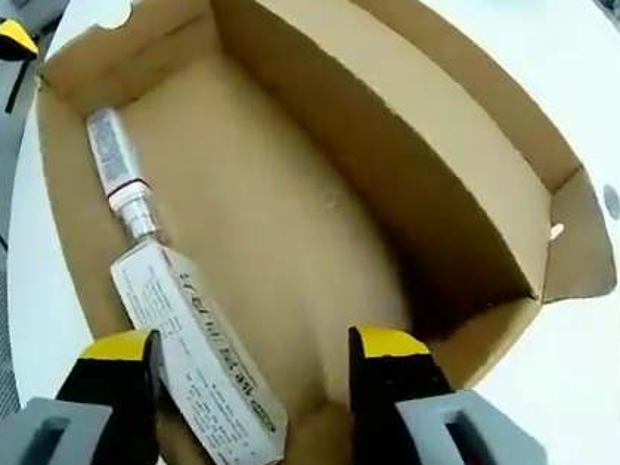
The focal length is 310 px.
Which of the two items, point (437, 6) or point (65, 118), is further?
point (437, 6)

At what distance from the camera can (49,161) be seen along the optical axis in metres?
0.119

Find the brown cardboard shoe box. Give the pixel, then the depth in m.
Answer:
(266, 188), 0.202 m

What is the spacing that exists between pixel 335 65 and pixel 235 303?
0.471ft

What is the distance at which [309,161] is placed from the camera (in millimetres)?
208

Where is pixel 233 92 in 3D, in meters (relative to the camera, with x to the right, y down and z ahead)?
(-0.058, -0.111, 0.224)

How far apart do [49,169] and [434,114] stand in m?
0.201

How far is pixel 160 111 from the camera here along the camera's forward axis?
219 millimetres

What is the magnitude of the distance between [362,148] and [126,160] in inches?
5.94

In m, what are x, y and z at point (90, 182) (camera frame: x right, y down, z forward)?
(-0.140, -0.030, 0.163)

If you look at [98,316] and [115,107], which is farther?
[115,107]

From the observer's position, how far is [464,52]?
200 millimetres

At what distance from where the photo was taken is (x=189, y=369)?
11.5 centimetres

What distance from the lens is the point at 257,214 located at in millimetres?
197

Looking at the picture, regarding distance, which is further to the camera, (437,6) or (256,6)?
(437,6)

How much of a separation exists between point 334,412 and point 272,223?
0.120 m

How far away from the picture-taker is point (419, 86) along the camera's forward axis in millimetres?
160

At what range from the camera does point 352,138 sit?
0.167 metres
